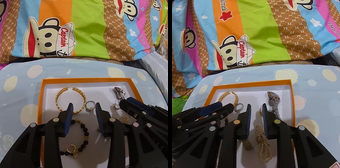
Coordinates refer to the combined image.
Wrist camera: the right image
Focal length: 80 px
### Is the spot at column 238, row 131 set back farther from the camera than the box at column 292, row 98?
No

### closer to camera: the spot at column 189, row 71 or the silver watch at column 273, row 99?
The silver watch at column 273, row 99

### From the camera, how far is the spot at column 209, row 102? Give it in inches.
7.4 in

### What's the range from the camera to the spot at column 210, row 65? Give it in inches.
15.0 in

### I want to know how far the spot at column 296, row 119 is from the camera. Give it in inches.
4.8 in

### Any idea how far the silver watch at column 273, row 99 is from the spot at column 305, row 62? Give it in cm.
22.9 cm

